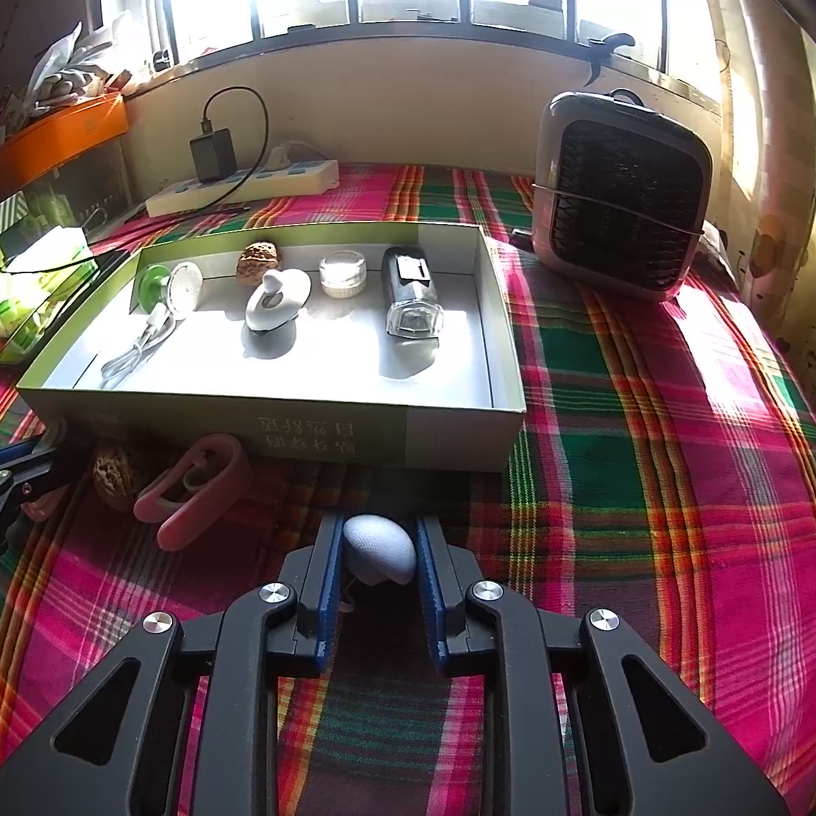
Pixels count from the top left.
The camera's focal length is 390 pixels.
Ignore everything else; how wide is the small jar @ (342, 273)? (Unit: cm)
2.6 centimetres.
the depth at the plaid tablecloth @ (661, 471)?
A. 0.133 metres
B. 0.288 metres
A
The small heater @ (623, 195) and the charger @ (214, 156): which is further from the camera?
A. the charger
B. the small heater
A
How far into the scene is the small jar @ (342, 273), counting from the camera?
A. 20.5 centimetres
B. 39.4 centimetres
A
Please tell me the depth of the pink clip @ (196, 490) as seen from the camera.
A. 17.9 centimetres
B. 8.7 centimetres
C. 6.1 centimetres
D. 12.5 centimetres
D
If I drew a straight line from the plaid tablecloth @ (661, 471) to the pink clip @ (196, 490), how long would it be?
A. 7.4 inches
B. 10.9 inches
A
